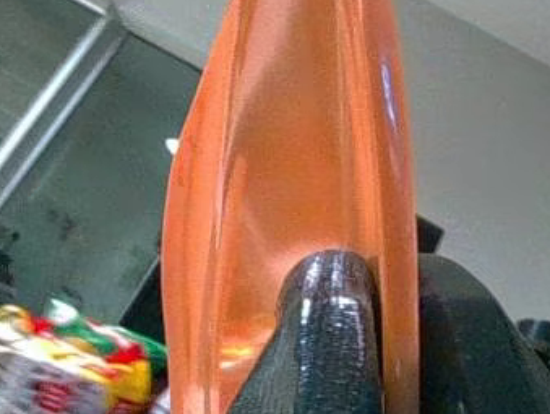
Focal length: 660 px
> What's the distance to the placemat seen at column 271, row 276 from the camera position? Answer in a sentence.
The camera can't see the placemat from here.
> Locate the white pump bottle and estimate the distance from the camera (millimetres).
I can't find the white pump bottle in this picture.
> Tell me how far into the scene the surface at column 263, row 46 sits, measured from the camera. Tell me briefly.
Approximately 164 mm.
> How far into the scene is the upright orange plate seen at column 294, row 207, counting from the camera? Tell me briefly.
About 146 mm from the camera.
